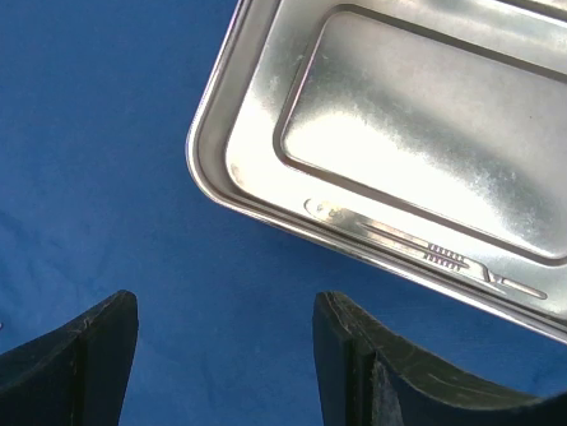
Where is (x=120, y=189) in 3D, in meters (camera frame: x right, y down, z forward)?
(-0.098, -0.014, 0.296)

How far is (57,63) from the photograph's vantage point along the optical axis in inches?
11.89

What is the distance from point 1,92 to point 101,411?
10.62 inches

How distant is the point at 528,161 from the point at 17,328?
1.026 ft

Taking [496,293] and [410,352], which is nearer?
[410,352]

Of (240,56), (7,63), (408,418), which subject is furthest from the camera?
(7,63)

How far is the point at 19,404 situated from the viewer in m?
0.066

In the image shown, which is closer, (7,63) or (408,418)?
(408,418)

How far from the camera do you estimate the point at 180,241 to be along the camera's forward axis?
29.1 cm

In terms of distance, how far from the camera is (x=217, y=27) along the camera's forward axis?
0.959 ft

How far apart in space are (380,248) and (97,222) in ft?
0.547

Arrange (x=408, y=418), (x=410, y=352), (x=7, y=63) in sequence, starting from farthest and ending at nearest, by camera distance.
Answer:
(x=7, y=63) > (x=410, y=352) > (x=408, y=418)

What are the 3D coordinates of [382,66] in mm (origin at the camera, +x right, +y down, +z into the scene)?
(54, -79, 281)

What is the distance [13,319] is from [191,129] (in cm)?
17.3

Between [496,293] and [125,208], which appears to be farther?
[125,208]

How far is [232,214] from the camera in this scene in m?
0.289

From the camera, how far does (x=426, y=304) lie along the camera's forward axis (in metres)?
0.276

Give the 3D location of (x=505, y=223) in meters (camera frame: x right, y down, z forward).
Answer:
(0.117, 0.006, 0.273)

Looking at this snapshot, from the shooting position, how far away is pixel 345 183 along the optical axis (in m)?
0.283

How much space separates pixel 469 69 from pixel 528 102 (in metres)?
0.035

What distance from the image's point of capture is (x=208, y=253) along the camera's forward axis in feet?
0.949

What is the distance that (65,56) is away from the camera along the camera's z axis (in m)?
0.302

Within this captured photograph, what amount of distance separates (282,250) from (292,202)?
28mm
